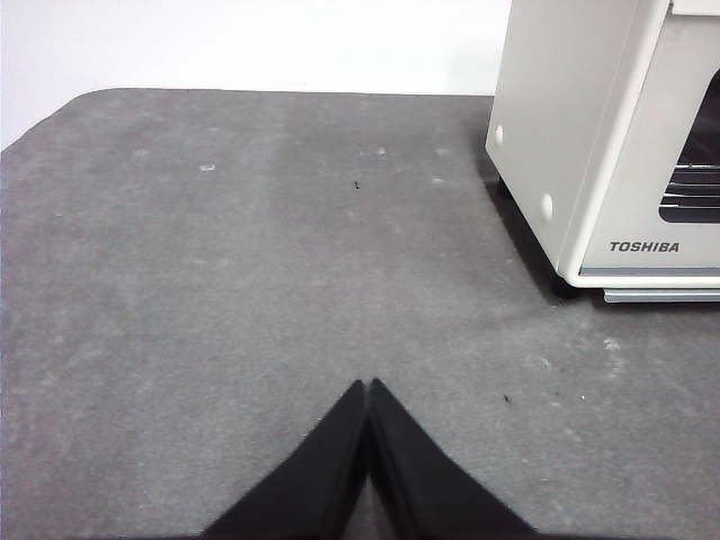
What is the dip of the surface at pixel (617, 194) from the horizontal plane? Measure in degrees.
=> 88
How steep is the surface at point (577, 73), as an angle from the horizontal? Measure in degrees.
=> 89
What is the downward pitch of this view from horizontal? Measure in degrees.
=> 36
